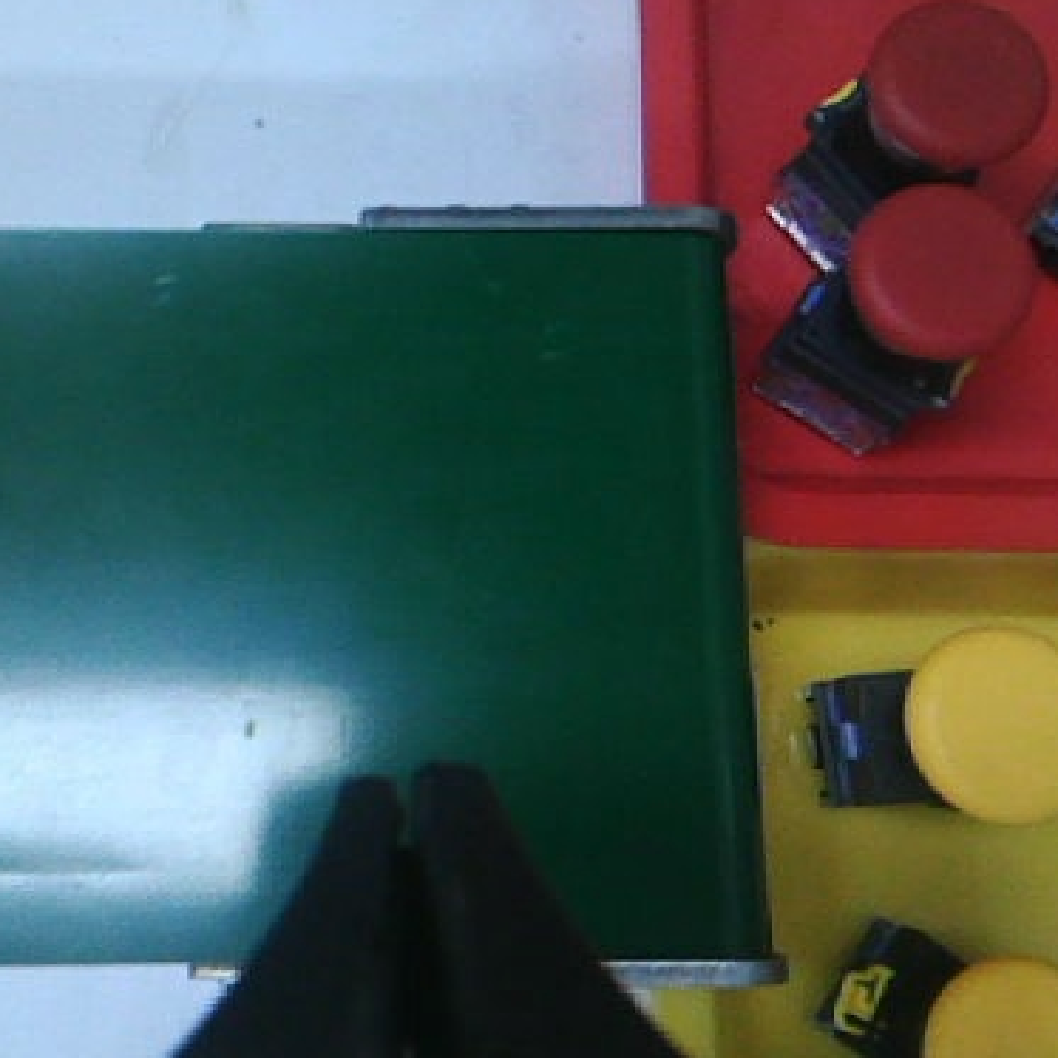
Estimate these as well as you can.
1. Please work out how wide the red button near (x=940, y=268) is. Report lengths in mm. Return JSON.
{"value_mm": 37}
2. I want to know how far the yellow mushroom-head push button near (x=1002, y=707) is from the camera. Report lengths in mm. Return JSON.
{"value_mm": 266}
